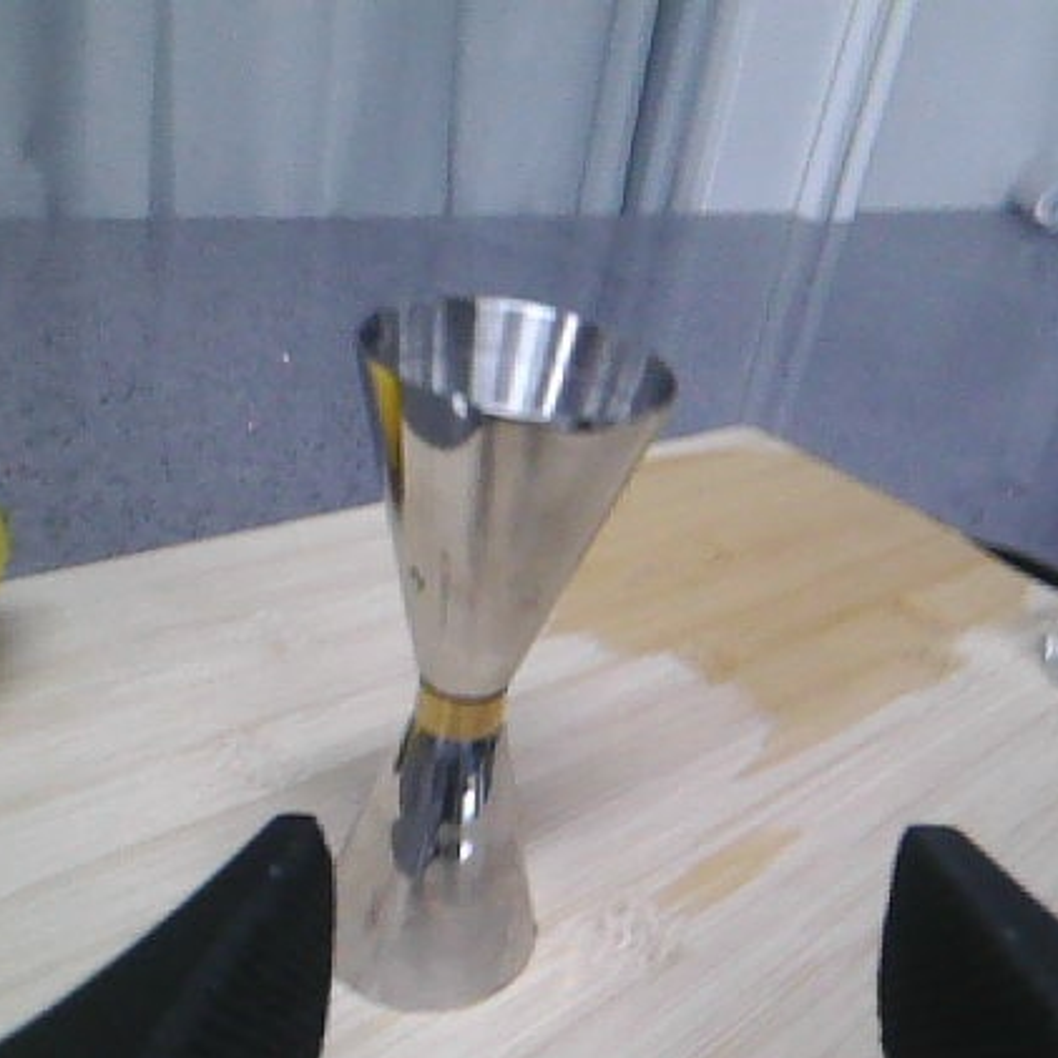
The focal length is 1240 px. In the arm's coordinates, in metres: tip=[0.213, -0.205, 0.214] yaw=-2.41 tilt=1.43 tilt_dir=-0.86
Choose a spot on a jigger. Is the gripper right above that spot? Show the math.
Jigger: pixel (513, 488)
Going straight down, the gripper lands: below the picture
Offset right in the picture ≈ -0.015 m
Offset up in the picture ≈ 0.066 m
Picture right, in the arm's axes = (cos(yaw), sin(yaw)) = (cos(-2.41), sin(-2.41)) = (-0.744, -0.668)
Picture up, in the arm's axes = (-sin(yaw), cos(yaw)) = (0.668, -0.744)
Move = offset right × picture right + offset up × picture up = -0.015 × (-0.744, -0.668) + 0.066 × (0.668, -0.744) = (0.055, -0.039) m
New position = tip + move = (0.213, -0.205) + (0.055, -0.039) = (0.268, -0.244) m
Length of the move = √(0.055² + (-0.039)²) = 0.067 m
Lined up (within 0.02 m)? 0.067 ≥ 0.02, so no
